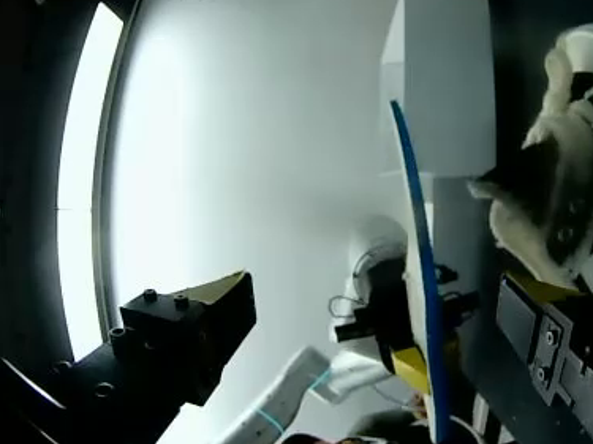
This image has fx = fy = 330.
Query: Which of the point at column 570, row 226 and the point at column 201, row 109 is at the greater distance from the camera?
Result: point at column 201, row 109
Query: Range to the point at column 470, row 286 (meters)? Roughly is fine. Just the number.
Result: 0.52
Query: Could you estimate how far the point at column 165, row 70 is from the camera (meters)? Roughly is fine. Just the number.
Result: 1.81
Query: I need to know if the point at column 405, row 109 is closer than 0.7 metres to the camera.
Result: yes
